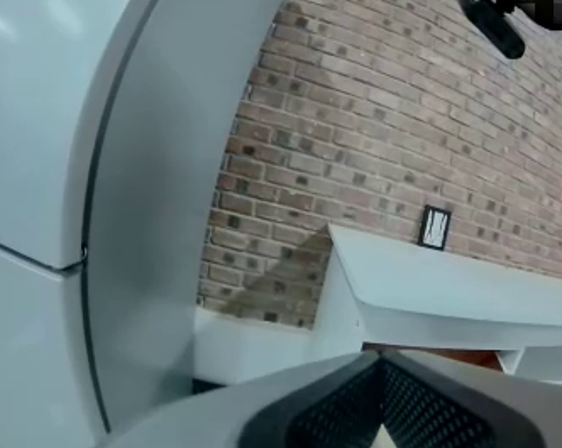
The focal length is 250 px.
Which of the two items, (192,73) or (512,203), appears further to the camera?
(512,203)

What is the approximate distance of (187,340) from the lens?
2.670 feet

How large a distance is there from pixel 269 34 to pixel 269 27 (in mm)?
28

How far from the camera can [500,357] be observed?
0.32 meters

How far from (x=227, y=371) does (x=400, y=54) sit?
51.33 inches

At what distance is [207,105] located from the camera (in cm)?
55.9

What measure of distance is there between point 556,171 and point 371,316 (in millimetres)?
1238

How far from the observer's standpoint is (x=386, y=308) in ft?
0.94

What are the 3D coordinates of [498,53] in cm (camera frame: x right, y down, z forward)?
(83.0, -74.9, 67.8)

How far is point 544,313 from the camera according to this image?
0.30 meters

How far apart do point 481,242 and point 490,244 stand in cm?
4.8

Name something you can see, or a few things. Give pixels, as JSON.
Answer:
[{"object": "tall white fridge", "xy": [29, 105]}]

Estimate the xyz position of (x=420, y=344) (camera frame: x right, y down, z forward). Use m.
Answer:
(0.185, 0.174, 0.299)

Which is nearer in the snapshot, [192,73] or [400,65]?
[192,73]

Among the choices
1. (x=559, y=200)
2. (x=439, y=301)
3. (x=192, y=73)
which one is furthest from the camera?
(x=559, y=200)

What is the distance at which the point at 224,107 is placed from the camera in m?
0.66

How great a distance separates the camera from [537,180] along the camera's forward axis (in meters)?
0.72

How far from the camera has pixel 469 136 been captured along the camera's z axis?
74.3cm
